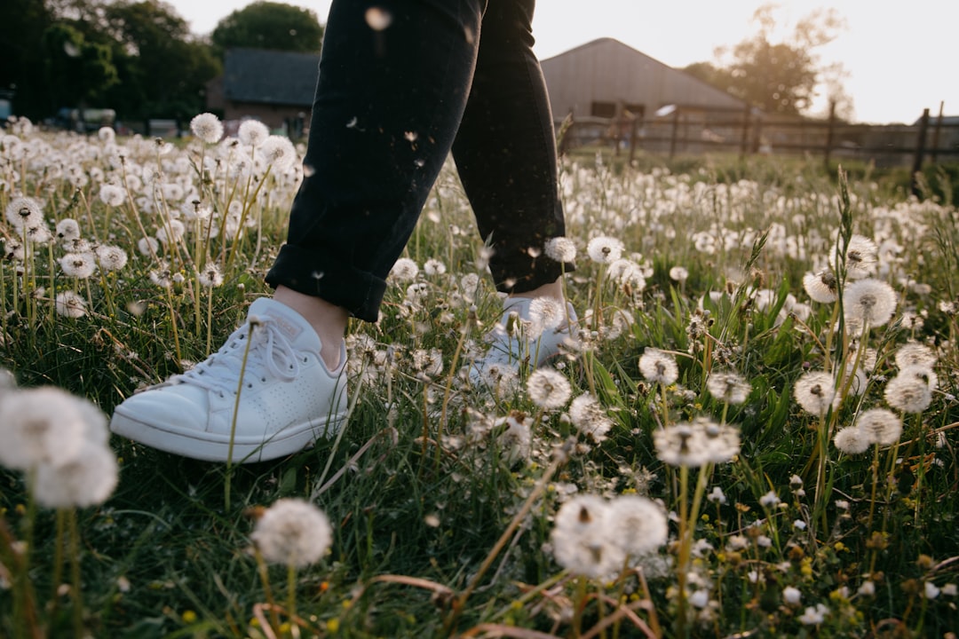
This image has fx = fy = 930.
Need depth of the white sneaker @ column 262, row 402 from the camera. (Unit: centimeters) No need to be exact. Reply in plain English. I'd say 100 cm.
